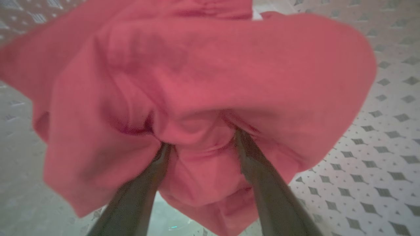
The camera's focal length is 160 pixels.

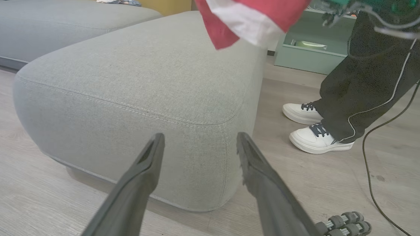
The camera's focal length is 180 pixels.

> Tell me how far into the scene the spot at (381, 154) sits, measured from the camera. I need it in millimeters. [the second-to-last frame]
Maybe 192 mm.
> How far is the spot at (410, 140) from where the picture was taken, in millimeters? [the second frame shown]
It's about 886 mm away.
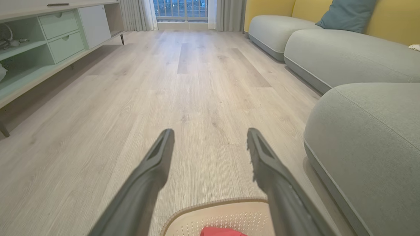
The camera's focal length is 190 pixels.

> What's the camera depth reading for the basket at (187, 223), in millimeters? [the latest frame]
About 448 mm from the camera.
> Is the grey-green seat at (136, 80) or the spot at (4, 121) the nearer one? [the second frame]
The grey-green seat at (136, 80) is nearer.
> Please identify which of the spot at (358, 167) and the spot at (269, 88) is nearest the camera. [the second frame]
The spot at (358, 167) is nearer the lens.
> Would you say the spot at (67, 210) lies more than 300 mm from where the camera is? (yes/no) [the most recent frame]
yes
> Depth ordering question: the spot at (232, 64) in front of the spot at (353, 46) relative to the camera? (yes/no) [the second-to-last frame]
yes
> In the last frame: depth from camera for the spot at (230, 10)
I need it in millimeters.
That's 3317 mm.
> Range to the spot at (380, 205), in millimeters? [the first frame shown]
198 mm.
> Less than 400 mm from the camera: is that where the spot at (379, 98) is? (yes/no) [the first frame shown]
yes
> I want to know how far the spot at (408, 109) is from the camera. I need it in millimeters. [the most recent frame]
It's 402 mm away.
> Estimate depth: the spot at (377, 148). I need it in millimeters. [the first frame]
The depth is 191 mm.
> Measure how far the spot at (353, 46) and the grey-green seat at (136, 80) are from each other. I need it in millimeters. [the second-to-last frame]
approx 639 mm
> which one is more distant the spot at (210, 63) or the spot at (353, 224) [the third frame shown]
the spot at (210, 63)
